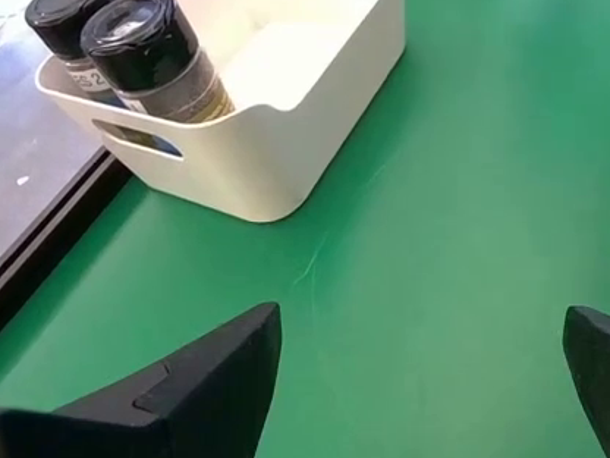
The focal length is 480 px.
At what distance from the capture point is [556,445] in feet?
0.554

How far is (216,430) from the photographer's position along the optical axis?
75mm

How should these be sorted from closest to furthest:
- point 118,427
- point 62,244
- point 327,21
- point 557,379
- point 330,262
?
point 118,427, point 557,379, point 330,262, point 62,244, point 327,21

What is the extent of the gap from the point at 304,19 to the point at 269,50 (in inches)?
1.49

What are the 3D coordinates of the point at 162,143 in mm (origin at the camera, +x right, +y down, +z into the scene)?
(-70, -43, 250)

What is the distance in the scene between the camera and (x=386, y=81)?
315 mm

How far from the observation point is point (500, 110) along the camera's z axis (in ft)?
0.896

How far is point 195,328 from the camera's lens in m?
0.250

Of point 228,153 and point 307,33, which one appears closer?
point 228,153

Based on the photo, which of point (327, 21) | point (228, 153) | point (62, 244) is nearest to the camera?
point (228, 153)

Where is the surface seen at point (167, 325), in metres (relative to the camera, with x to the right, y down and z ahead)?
(-0.070, 0.050, 0.257)

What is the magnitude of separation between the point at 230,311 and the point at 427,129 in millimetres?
154

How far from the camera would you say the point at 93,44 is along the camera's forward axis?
21.2 cm

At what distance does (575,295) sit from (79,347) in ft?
0.822

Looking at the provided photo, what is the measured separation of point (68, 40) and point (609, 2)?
32.9 cm

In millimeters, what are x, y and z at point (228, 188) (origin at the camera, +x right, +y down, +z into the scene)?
(-38, -20, 251)

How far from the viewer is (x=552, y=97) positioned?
26.8 centimetres

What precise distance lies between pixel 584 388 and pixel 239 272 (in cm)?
19.5

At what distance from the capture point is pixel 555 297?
20.0 cm

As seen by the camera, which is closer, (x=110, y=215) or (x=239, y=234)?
(x=239, y=234)

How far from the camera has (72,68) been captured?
252 mm

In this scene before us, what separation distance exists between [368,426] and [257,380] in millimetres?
124

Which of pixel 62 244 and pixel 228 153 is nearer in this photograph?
pixel 228 153
